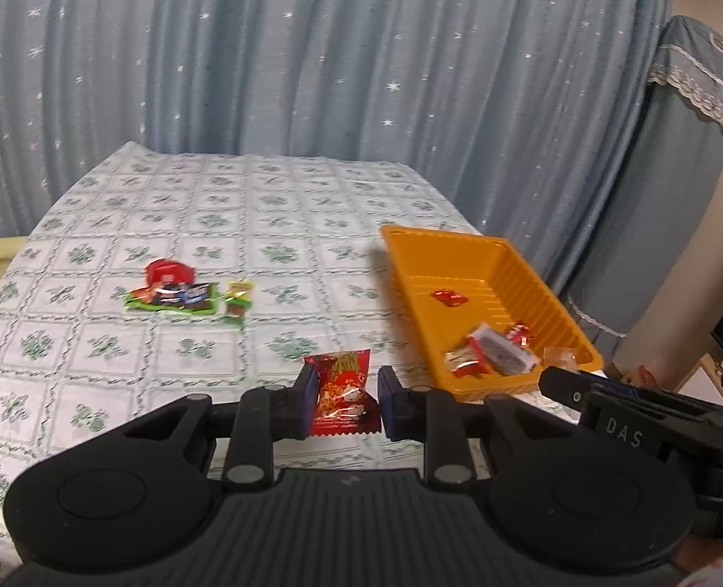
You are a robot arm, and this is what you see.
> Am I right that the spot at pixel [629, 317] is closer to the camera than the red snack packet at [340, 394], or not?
No.
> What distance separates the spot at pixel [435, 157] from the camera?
1.033m.
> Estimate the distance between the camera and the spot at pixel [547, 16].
0.707m.
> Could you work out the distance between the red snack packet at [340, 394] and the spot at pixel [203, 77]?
0.881m.
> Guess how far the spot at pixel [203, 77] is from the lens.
0.692m.
